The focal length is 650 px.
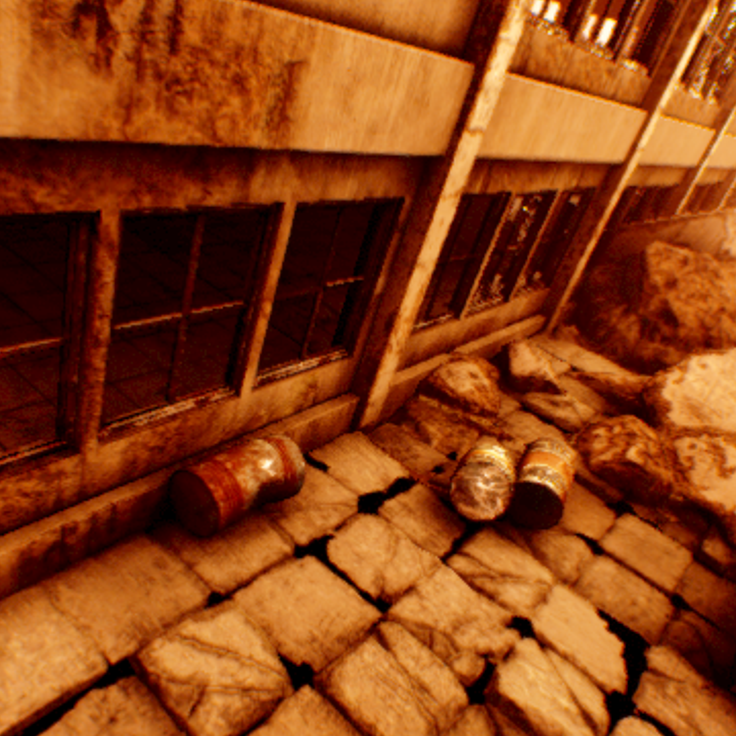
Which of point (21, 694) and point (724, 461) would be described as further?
point (724, 461)

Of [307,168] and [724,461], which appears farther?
[724,461]

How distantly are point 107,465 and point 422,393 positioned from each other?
4.16 m

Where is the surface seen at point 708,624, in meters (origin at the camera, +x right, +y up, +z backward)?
(3.11, -2.36, -5.88)

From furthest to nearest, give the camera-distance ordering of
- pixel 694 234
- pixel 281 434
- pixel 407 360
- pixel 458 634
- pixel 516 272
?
pixel 694 234
pixel 516 272
pixel 407 360
pixel 281 434
pixel 458 634

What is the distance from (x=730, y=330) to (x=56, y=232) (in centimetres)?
947

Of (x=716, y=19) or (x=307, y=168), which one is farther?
(x=716, y=19)

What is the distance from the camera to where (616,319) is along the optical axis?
1078cm

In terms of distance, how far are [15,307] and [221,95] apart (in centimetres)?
379

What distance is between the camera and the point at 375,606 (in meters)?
4.77

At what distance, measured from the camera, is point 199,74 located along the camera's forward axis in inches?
129

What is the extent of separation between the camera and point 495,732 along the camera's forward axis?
4.16 metres

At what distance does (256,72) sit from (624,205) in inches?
366

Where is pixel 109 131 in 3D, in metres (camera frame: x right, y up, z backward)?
(-1.18, 1.06, -3.05)

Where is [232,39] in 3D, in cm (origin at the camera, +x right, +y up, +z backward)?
(-67, 160, -335)

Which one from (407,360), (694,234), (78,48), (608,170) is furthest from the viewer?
(694,234)

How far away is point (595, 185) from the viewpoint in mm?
9439

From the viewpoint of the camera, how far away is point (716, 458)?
751 cm

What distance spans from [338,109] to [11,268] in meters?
4.33

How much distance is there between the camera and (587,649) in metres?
5.05

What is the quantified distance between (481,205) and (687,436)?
980 centimetres

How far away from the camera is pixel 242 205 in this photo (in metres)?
4.14

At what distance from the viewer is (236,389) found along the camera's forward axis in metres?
5.13
